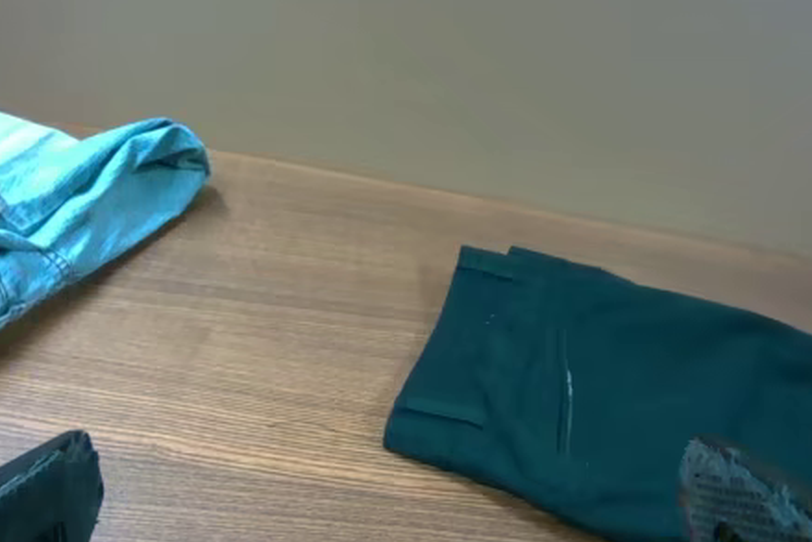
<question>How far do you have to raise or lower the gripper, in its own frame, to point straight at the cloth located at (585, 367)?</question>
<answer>17.8 cm down</answer>
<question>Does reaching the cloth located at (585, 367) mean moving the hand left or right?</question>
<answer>right</answer>
